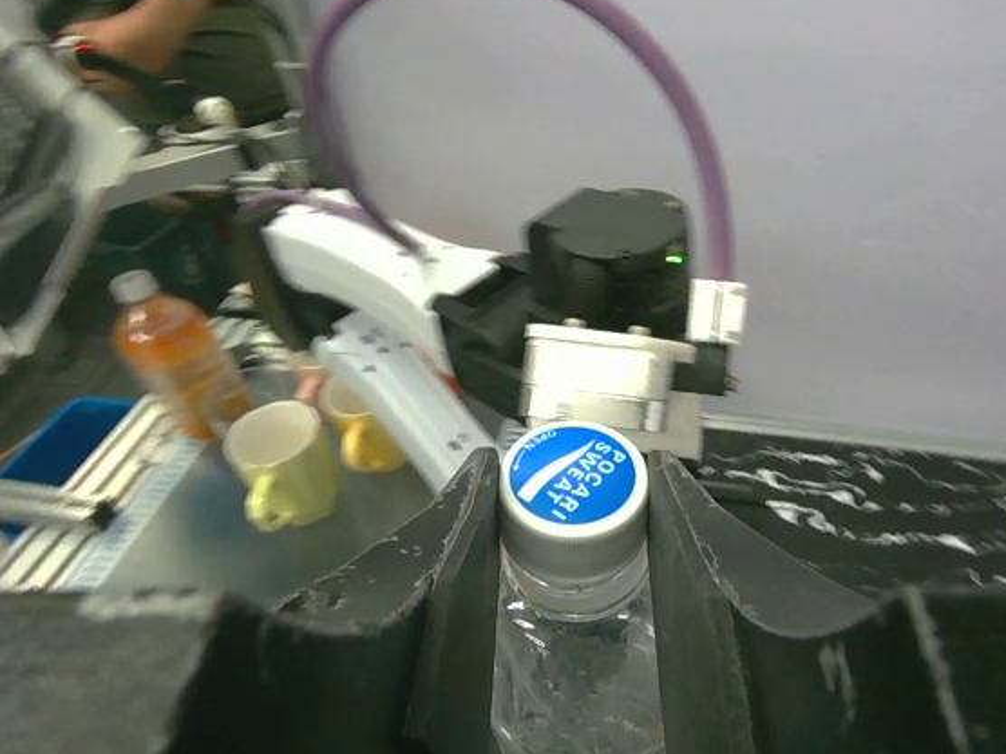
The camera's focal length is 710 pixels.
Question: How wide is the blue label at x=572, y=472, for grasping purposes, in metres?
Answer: Around 0.022 m, I'd say.

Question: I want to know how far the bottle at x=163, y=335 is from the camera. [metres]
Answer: About 0.722 m from the camera.

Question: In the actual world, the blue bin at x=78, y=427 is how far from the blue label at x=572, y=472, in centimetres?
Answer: Close to 156.3 cm.

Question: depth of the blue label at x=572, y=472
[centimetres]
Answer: Estimated at 12.2 cm.

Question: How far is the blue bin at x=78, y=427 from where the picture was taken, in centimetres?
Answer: Looks like 134.4 cm.

